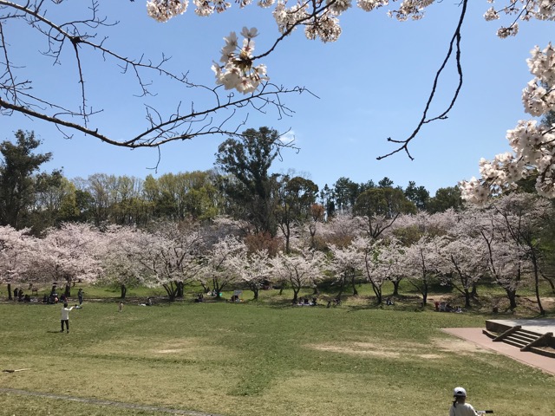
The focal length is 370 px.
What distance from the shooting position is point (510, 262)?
25.2 m

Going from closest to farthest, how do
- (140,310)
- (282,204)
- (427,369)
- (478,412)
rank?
(478,412) → (427,369) → (140,310) → (282,204)

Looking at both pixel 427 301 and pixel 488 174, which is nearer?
pixel 488 174

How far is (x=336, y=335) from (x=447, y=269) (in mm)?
16734

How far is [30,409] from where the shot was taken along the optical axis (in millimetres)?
6234

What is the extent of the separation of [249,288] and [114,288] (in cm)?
1174

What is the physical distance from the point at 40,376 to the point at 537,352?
49.3 ft

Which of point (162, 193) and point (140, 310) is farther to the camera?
point (162, 193)

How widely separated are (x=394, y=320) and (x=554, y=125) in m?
17.3

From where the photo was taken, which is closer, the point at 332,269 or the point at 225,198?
the point at 332,269

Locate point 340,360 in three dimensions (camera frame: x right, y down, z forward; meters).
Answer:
(1.89, 4.58, 10.99)

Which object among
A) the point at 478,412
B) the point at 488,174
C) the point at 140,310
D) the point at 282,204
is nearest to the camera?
the point at 488,174

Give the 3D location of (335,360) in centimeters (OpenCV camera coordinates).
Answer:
(173, 457, 1097)

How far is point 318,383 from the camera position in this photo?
859 cm

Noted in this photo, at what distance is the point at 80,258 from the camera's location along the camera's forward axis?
2764 cm

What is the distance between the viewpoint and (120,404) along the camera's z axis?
22.4 feet

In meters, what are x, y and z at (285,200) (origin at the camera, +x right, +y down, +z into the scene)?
(0.97, -0.87, 43.25)

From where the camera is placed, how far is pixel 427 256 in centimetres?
2792

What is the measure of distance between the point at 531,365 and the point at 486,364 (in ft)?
4.47

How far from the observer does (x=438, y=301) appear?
27.0 metres

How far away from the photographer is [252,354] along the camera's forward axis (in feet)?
37.1

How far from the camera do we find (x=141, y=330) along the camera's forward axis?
15086 millimetres

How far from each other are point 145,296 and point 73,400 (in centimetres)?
2282
